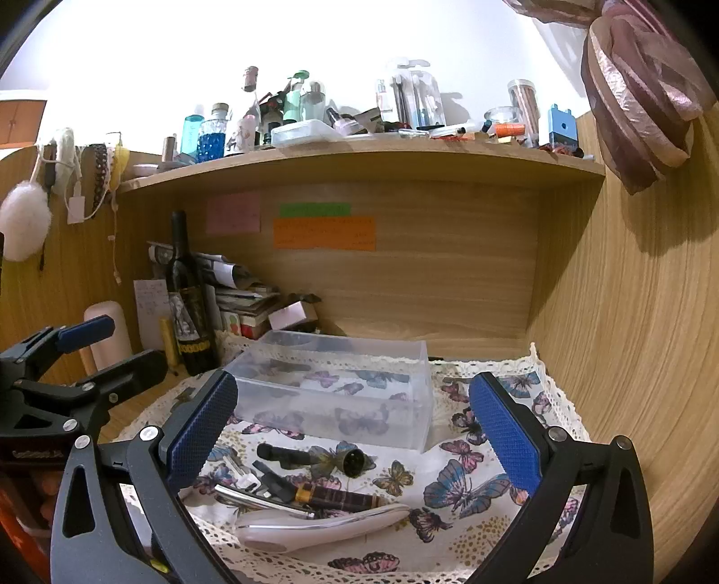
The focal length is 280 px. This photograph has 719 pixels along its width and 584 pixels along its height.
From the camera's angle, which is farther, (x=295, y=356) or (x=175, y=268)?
(x=295, y=356)

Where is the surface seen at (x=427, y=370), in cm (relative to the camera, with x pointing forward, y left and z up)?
(33.3, -9.4, -9.1)

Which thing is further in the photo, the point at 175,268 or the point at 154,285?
the point at 154,285

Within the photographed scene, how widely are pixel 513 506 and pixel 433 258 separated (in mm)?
418

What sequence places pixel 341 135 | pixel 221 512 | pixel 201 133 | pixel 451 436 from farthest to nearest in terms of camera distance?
pixel 201 133
pixel 451 436
pixel 341 135
pixel 221 512

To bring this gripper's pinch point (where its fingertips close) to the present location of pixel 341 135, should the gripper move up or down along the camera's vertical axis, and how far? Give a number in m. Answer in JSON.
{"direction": "up", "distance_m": 0.220}

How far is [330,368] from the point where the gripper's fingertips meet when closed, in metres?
0.362

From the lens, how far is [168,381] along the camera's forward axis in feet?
1.340

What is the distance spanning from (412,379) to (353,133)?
380 millimetres

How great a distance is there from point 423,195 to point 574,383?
0.398m

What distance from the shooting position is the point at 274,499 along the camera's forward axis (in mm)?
213

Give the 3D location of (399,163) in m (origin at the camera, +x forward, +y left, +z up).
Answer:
(0.320, -0.060, 0.171)

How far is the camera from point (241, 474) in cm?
23.9

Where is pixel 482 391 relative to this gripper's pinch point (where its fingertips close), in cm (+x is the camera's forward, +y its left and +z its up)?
(-3.5, -4.9, 0.0)

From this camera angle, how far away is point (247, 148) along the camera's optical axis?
327 millimetres

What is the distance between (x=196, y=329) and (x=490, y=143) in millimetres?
500

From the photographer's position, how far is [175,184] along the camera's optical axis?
36.8 cm

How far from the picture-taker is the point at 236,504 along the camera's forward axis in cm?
20.0

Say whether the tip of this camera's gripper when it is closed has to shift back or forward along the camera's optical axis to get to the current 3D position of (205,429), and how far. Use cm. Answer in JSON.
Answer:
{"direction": "back", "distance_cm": 5.3}

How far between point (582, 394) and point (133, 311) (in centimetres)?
76.9

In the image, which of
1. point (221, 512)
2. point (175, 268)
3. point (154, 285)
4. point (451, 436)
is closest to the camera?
point (221, 512)

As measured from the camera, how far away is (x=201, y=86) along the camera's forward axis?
0.499m

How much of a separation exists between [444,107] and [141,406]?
0.754m

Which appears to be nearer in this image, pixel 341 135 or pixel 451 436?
pixel 341 135

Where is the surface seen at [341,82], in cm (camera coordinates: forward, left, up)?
(43.3, 2.3, 43.2)

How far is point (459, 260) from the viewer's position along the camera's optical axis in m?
0.483

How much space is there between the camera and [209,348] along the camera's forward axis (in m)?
0.443
